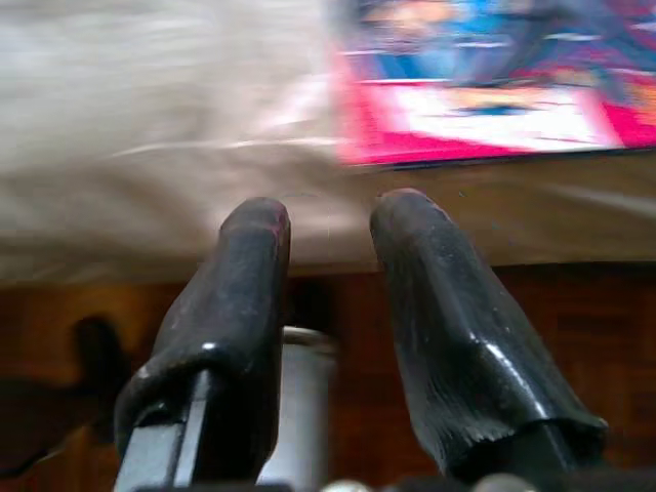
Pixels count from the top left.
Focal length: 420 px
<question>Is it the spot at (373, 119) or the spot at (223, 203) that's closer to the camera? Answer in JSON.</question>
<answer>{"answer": "spot at (373, 119)"}</answer>
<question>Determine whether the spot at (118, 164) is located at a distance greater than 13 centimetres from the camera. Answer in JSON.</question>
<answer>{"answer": true}</answer>
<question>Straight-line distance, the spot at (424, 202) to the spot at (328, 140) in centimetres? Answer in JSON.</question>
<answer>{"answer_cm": 17.0}</answer>
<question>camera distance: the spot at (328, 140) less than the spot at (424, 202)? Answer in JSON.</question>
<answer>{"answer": false}</answer>
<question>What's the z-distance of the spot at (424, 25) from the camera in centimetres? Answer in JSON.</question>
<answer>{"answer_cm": 24.0}</answer>
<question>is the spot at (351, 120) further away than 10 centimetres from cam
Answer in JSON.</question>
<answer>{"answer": true}</answer>
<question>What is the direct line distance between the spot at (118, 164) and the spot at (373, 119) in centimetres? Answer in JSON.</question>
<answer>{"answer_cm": 16.4}</answer>
